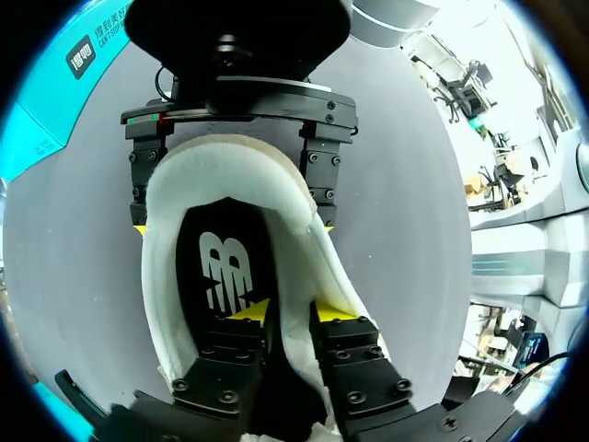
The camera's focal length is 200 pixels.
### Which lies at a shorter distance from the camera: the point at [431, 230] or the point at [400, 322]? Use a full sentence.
Depth-wise, of the point at [431, 230] and the point at [400, 322], the nearer is the point at [400, 322].

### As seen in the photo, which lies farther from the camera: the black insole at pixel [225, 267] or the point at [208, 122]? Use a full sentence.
Between the black insole at pixel [225, 267] and the point at [208, 122], the one lying at greater depth is the point at [208, 122].

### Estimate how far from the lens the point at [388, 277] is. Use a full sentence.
The depth of the point at [388, 277] is 18.7 cm.

